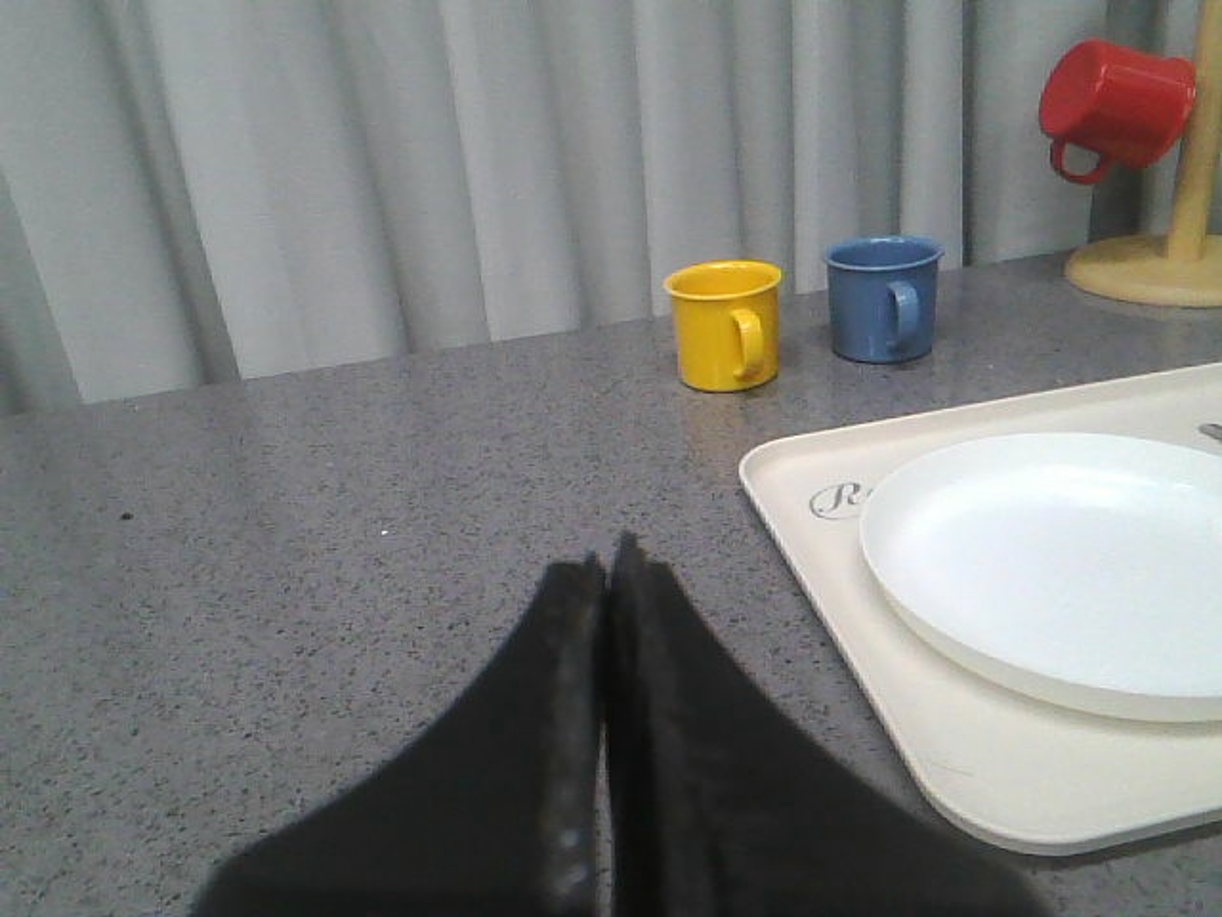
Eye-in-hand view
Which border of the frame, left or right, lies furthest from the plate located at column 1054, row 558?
left
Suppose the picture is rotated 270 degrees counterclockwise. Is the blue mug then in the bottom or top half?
bottom
